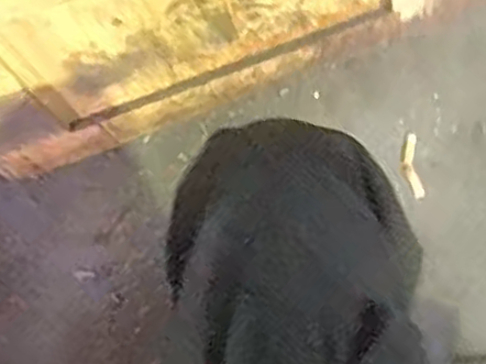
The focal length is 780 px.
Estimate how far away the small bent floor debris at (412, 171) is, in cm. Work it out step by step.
Edge pixels: (407, 133), (417, 200)
Real size ≈ 8.5 cm
Apparent size = √((417 − 407)² + (200 − 133)²) = 68 px
Distance from the camera = focal length × real size ÷ apparent size = 780 × 8.5 ÷ 68 = 97.5 cm
